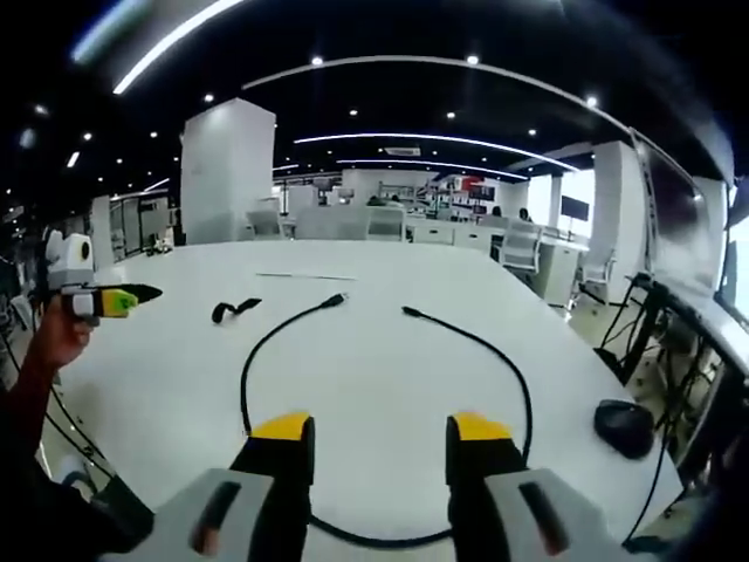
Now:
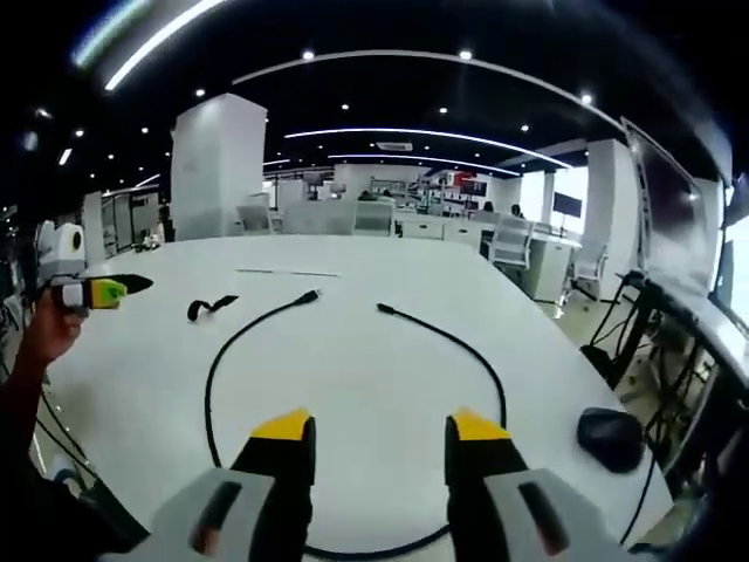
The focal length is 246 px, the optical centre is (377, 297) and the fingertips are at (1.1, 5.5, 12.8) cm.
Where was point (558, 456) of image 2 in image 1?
[576, 444]
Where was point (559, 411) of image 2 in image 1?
[576, 405]
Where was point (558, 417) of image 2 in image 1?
[575, 410]
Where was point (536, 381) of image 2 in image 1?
[554, 377]
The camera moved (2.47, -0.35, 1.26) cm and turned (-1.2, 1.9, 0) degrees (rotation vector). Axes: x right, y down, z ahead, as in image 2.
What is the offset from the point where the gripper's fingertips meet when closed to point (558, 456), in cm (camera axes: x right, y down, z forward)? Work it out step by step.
Same point in image 1: (576, 444)
Lens distortion: too large to triangulate
Depth ~ 14.0 cm
Right of the camera ~ 16.3 cm
Down from the camera ~ 14.2 cm
From the fingertips = (right, down, depth) - fingertips = (16.3, 14.2, 14.0) - (1.1, 5.5, 12.8) = (15.2, 8.7, 1.2) cm
Between the fingers? no
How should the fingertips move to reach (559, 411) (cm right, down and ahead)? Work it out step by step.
Same point in image 1: (576, 405)
Lens distortion: too large to triangulate
Depth ~ 19.0 cm
Right of the camera ~ 19.7 cm
Down from the camera ~ 12.3 cm
From the fingertips = (right, down, depth) - fingertips = (19.7, 12.3, 19.0) - (1.1, 5.5, 12.8) = (18.6, 6.8, 6.2) cm
Between the fingers? no
